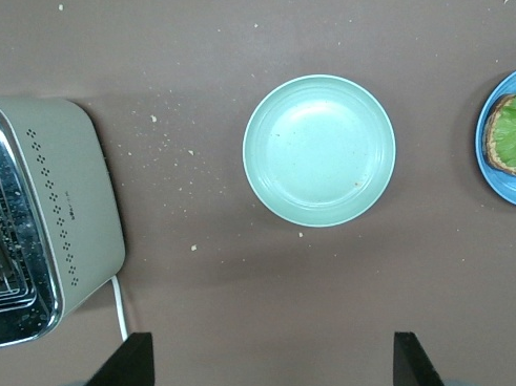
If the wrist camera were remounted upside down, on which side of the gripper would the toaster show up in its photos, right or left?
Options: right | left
right
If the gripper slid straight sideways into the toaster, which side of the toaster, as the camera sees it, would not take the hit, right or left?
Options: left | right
left
